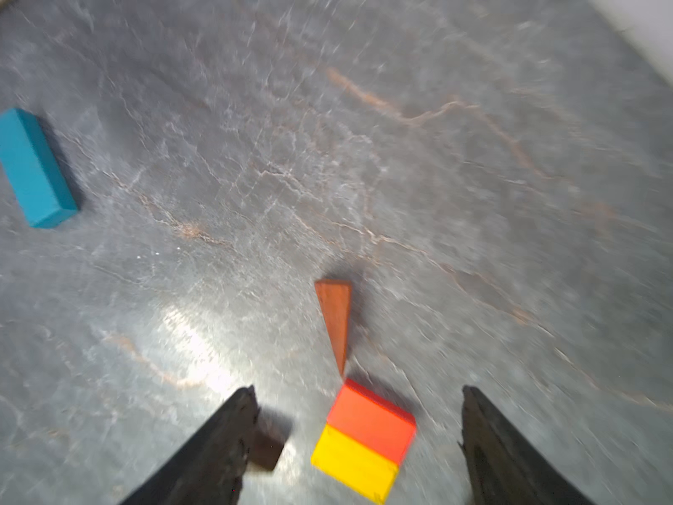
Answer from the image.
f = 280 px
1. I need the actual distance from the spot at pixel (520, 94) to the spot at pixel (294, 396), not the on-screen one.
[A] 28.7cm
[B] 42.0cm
A
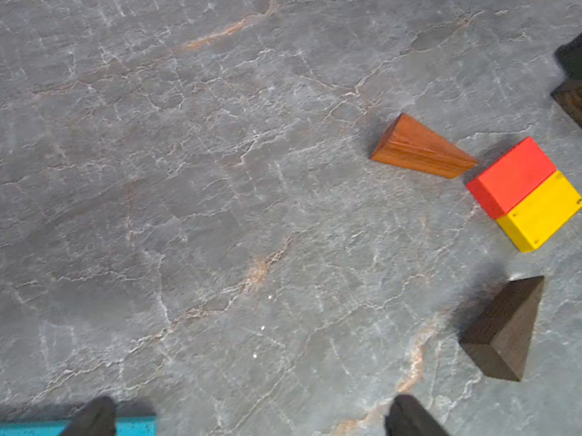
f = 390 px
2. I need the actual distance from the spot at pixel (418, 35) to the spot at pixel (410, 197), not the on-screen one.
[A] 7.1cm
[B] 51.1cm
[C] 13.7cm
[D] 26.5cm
C
